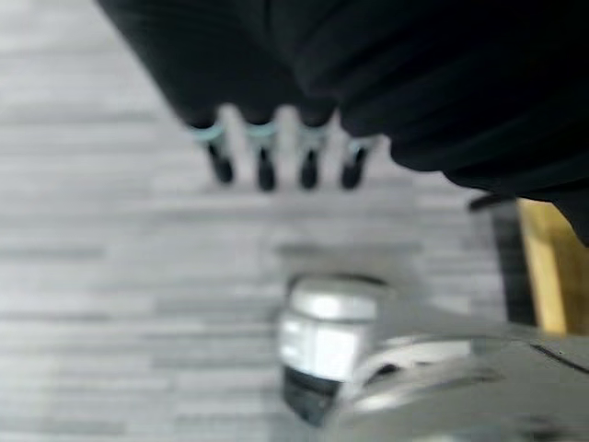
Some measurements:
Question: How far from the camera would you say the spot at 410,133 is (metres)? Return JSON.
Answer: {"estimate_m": 0.111}

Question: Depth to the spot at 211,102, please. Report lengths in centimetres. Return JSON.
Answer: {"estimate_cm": 10.6}

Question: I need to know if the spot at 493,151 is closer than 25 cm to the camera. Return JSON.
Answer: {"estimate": true}

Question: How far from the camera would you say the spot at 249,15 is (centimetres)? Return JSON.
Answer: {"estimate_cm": 7.2}

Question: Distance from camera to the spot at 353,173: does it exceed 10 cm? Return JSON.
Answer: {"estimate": true}

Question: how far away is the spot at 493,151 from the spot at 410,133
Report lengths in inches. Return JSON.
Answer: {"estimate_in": 1.2}

